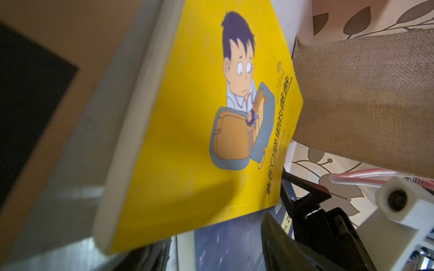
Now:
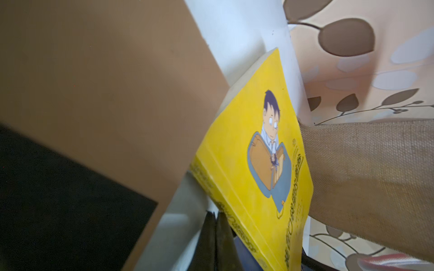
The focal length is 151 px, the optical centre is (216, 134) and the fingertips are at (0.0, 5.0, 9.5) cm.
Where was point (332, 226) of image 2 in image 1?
[314, 148]
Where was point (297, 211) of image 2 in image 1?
[281, 138]
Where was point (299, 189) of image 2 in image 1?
[284, 115]
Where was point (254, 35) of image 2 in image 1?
out of view
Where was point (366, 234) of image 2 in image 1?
[344, 153]
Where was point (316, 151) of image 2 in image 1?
[311, 76]
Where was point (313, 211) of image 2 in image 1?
[299, 136]
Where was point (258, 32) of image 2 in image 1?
out of view
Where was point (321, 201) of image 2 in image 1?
[308, 127]
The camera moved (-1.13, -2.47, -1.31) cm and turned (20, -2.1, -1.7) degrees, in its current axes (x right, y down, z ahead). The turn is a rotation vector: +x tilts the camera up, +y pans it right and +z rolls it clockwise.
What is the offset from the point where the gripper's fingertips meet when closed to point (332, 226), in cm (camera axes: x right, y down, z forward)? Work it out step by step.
Same point in image 1: (314, 148)
Lens distortion: small, but non-square pixels can throw off triangulation
Estimated depth: about 23.9 cm
Right of the camera: about 18.4 cm
Down from the camera: about 13.6 cm
Offset = (right, down, depth) - fingertips = (18.4, 13.6, 23.9) - (0.0, 5.0, 9.5) = (18.4, 8.6, 14.4) cm
Between the fingers? no
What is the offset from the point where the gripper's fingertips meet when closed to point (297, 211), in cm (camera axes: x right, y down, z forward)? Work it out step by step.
Same point in image 1: (281, 138)
Lens distortion: small, but non-square pixels can throw off triangulation
Estimated depth: about 18.2 cm
Right of the camera: about 9.8 cm
Down from the camera: about 8.6 cm
Offset = (right, down, depth) - fingertips = (9.8, 8.6, 18.2) - (0.0, 5.0, 9.5) = (9.8, 3.6, 8.7) cm
Between the fingers? no
